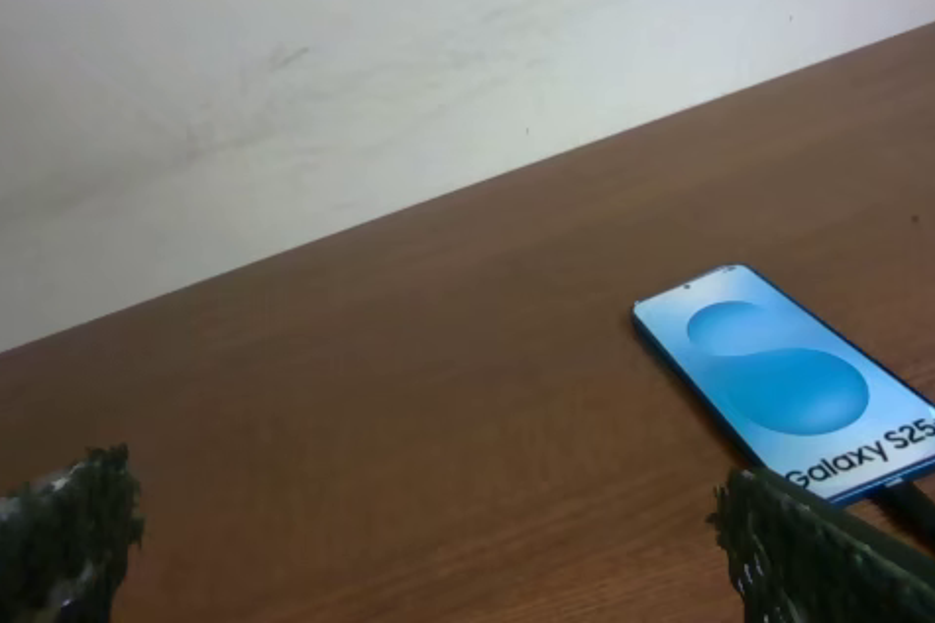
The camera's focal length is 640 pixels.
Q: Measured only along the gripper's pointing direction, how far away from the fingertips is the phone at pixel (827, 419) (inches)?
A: 5.9 inches.
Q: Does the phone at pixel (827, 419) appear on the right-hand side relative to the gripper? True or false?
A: True.
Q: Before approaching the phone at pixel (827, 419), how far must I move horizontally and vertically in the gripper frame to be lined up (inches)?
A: Right 6.7 inches, down 4.2 inches.
